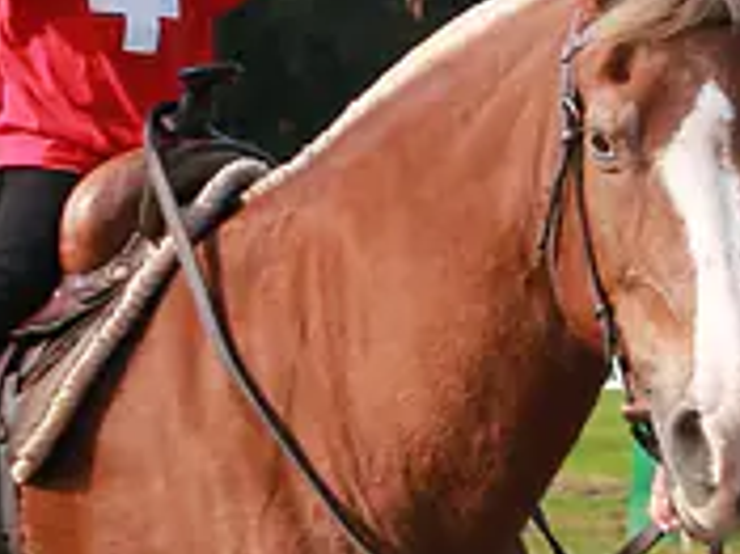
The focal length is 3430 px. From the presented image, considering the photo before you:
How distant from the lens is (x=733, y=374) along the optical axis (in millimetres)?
3913

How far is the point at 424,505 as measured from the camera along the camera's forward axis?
15.7 feet

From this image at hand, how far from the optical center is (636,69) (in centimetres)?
425

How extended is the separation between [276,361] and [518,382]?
516 millimetres

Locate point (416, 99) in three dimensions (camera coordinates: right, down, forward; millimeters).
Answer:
(67, -254, 4917)

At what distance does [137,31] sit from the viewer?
18.8 feet

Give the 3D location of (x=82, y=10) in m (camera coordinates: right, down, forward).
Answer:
(-0.47, -0.44, 5.66)

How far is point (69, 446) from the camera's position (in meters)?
5.21

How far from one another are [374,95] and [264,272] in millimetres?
316

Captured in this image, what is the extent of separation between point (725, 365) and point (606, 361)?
633mm

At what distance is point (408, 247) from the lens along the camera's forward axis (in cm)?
481

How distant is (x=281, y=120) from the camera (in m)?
52.9

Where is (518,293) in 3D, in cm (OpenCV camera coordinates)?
(20, 2, 459)

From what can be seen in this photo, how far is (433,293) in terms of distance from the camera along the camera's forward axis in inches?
187

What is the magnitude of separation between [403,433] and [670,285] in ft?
2.67

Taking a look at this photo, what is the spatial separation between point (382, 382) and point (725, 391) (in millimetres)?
1006

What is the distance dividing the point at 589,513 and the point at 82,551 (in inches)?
589

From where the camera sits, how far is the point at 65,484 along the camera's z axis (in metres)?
5.21
